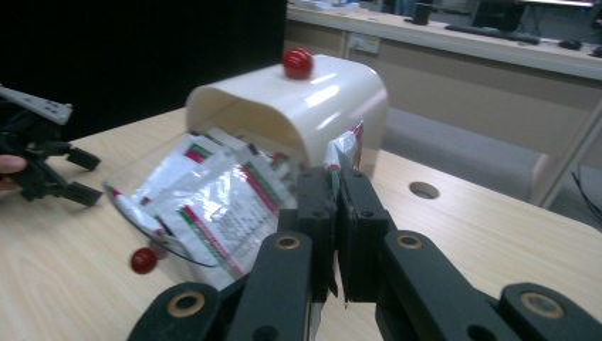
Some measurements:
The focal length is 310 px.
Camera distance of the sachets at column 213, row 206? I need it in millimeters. 189mm
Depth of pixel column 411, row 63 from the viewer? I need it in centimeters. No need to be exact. 153cm
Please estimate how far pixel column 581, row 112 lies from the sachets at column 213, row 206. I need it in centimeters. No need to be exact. 162cm
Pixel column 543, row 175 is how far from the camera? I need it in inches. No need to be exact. 61in
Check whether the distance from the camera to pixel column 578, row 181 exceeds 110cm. yes
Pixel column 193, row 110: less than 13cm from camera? no
